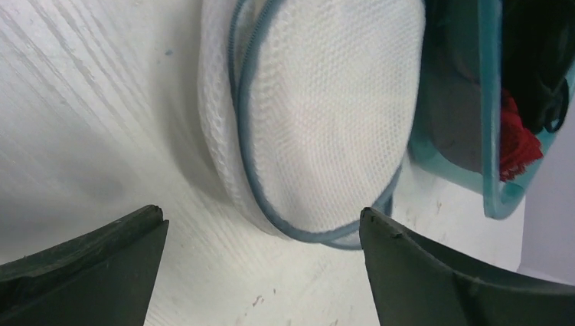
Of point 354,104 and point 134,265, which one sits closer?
point 134,265

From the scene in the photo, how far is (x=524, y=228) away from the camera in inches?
33.45

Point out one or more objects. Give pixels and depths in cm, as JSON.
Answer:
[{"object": "laundry bag", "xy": [324, 117], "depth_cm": 17.1}, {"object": "blue plastic bin", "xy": [488, 140], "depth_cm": 23.5}]

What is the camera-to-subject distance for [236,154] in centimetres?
14.7

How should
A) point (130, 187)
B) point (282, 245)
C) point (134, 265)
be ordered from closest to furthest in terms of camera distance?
point (134, 265)
point (130, 187)
point (282, 245)

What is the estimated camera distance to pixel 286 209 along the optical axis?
0.160 meters

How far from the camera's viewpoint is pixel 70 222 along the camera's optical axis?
0.137 metres

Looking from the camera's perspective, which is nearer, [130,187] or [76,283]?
[76,283]

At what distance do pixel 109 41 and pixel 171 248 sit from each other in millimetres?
104

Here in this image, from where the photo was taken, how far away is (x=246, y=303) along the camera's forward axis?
0.716 ft

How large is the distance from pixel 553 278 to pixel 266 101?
3.593ft

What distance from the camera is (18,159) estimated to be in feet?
0.396

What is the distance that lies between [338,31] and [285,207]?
86 mm

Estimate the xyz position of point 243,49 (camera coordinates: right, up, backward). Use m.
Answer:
(-0.018, 0.046, -0.134)

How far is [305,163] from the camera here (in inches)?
6.61

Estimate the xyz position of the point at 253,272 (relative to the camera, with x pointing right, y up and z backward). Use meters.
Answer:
(-0.023, -0.073, -0.217)

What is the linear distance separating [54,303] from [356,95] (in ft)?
0.527

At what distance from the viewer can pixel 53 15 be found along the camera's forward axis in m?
0.120
